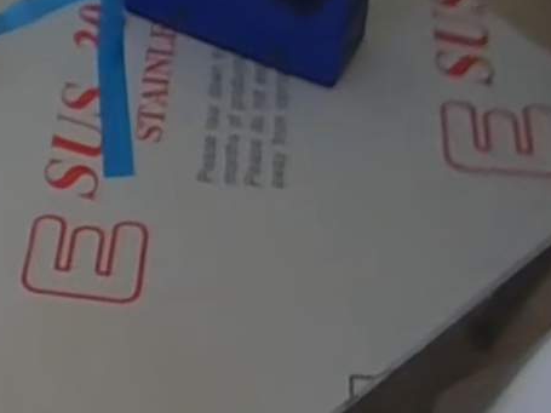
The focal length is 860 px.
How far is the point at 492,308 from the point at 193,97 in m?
0.612

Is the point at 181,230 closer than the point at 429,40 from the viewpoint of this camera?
Yes

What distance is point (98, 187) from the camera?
0.686 m

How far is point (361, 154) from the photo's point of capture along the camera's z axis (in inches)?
29.64

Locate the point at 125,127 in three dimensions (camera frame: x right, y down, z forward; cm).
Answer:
(-12.6, -6.7, 72.0)

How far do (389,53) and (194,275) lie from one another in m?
0.275

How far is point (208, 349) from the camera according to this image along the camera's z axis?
0.657 meters

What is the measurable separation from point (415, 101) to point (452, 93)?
0.029m

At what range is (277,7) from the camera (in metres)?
0.706

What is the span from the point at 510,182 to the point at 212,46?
0.272 meters

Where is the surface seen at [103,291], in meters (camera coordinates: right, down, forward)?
(-0.129, 0.064, 0.641)

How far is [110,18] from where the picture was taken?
2.554ft

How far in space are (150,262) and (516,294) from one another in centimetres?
61.9

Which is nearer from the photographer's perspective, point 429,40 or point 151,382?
point 151,382

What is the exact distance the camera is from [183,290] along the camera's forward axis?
2.183ft

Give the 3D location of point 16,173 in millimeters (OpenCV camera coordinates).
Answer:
(-211, -27, 684)

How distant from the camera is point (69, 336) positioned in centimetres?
64.8

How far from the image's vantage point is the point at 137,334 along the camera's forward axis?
2.142 ft

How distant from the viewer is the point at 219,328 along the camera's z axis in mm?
662

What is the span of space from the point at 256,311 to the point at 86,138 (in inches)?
7.99
